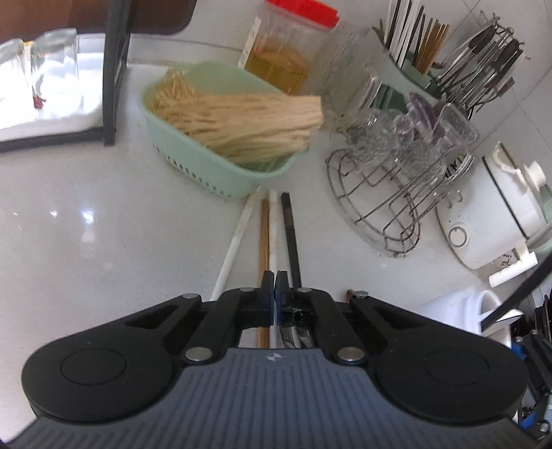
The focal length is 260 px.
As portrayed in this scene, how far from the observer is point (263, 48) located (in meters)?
0.250

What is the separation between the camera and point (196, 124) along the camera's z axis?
0.629 feet

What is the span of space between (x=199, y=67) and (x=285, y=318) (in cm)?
24.1

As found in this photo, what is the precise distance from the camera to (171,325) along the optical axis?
0.071 meters

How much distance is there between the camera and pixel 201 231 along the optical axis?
0.202 metres

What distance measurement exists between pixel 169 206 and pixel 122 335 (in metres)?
0.152

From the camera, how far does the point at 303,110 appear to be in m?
0.195

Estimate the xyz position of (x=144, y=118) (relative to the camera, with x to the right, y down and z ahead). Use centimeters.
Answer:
(-14.0, -10.5, 23.6)

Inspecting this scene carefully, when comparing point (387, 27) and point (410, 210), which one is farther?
point (410, 210)

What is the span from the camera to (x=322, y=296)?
9.7 centimetres

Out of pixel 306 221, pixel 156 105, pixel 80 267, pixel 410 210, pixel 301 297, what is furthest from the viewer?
pixel 410 210

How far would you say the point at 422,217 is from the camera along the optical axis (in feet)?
1.207

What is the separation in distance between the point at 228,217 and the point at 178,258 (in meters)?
0.059

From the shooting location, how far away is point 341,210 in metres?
0.287

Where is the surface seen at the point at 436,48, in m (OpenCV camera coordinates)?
(0.245, -0.257, 0.271)

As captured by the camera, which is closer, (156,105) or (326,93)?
(156,105)

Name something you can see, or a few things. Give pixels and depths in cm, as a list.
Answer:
- black chopstick [292,238]: 23.3 cm
- brown chopstick [265,238]: 22.2 cm
